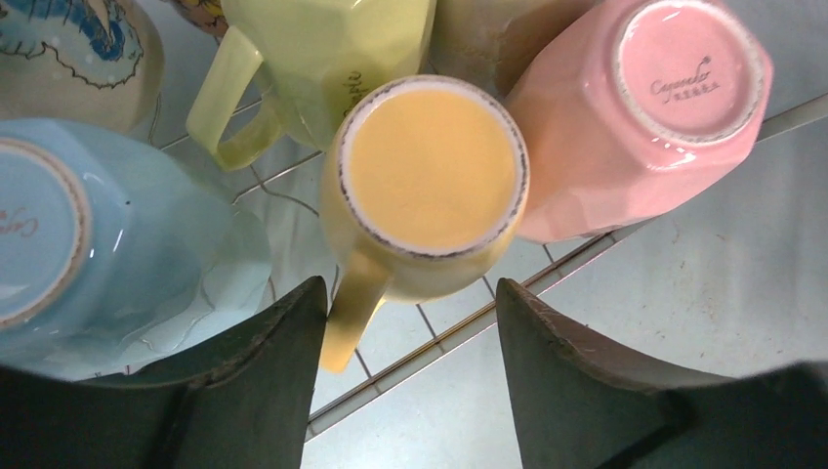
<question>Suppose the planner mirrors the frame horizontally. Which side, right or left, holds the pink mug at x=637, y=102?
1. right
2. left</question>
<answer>2</answer>
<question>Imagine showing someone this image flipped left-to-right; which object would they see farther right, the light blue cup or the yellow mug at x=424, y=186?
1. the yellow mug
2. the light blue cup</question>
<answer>2</answer>
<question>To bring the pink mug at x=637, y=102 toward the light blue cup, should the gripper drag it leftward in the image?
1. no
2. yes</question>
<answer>2</answer>
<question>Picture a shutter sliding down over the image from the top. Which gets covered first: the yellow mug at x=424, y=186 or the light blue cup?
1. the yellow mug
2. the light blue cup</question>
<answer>1</answer>
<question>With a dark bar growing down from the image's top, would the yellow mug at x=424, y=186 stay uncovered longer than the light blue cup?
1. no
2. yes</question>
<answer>1</answer>
